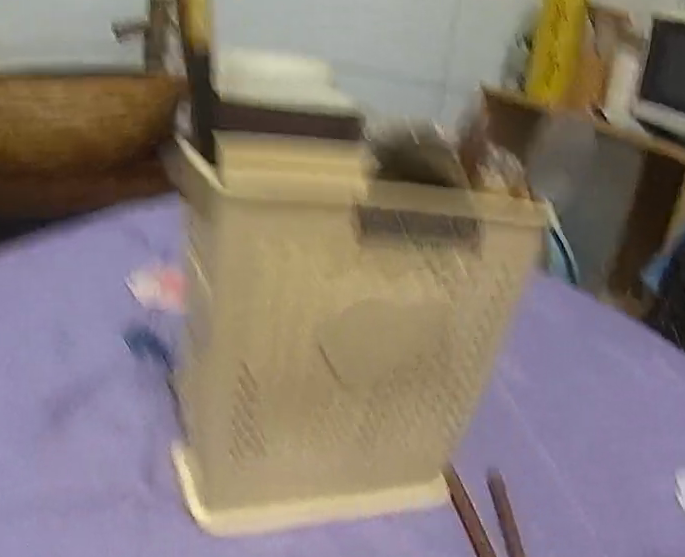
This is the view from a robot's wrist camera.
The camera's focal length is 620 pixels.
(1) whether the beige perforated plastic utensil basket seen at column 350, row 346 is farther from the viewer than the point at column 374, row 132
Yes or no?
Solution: No.
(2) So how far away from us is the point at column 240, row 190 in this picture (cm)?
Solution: 19.0 cm.
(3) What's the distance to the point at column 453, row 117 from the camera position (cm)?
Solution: 142.6 cm.
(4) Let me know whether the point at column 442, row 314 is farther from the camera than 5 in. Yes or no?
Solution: Yes.
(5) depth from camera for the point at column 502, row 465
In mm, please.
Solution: 340 mm.
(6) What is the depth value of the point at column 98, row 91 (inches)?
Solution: 29.7 in.
